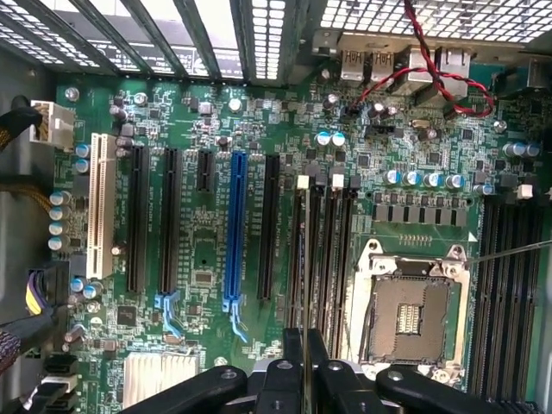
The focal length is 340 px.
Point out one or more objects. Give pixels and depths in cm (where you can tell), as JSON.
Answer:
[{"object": "ram", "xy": [306, 250]}, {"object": "socket", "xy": [404, 311], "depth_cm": 22.3}]

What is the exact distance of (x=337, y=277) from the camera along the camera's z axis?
21.9 cm

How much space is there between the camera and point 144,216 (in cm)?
21.2

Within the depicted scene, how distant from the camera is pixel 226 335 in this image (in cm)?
22.1

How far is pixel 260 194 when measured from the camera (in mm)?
217

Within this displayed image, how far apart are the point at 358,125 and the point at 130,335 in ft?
0.657

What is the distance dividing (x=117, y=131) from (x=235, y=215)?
9.0 cm

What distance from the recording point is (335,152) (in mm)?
218

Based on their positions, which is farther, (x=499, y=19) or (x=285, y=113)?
(x=285, y=113)

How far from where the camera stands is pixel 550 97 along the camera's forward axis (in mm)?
221

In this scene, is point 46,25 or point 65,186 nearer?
point 46,25

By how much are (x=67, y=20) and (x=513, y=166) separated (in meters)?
0.263

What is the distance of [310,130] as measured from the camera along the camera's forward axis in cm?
21.6

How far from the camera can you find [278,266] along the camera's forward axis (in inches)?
8.64

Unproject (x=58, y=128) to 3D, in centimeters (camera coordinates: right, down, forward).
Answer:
(-12.3, -4.6, 19.0)

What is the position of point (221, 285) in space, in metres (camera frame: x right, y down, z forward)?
(-0.035, 0.048, 0.220)

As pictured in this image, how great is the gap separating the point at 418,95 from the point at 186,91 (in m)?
0.145

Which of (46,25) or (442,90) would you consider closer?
(46,25)
